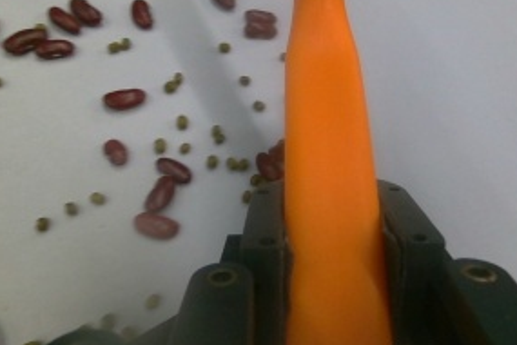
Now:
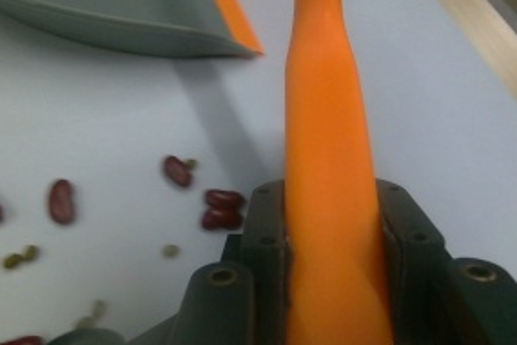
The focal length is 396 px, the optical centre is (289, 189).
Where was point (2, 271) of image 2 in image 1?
[108, 54]
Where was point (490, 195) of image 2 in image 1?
[479, 29]
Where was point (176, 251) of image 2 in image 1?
[229, 50]
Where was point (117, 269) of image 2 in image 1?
[187, 58]
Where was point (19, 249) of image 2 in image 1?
[116, 42]
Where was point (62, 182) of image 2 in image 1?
[139, 0]
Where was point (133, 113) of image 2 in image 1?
out of view
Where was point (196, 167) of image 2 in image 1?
out of view
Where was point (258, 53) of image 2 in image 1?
out of view
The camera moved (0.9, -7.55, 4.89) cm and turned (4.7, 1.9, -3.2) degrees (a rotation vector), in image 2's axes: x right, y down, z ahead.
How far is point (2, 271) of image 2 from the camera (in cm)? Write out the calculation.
Match in image 1: (108, 54)
Lens distortion: small
Corrected for the turn = (108, 54) rotated by (-4.7, -1.9, 3.2) degrees = (104, 78)
Parallax in y = 78 - 271 = -193 px
Pixels from centre = 78 - 189 = -111 px
Depth = (focal length · move down - pixels from centre · move ahead) / parallax = (396 · (-7.55) - (-111) · 4.89) / (-193) = (-2989.8 - (-542.79)) / (-193) = -2447.01 / (-193) = 12.7 cm
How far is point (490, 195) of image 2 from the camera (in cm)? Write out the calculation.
Match in image 1: (479, 29)
Lens distortion: small
Corrected for the turn = (479, 29) rotated by (-4.7, -1.9, 3.2) degrees = (465, 78)
Parallax in y = 78 - 195 = -117 px
Pixels from centre = 78 - 189 = -111 px
Depth = (focal length · move down - pixels from centre · move ahead) / parallax = (396 · (-7.55) - (-111) · 4.89) / (-117) = (-2989.8 - (-542.79)) / (-117) = -2447.01 / (-117) = 20.9 cm
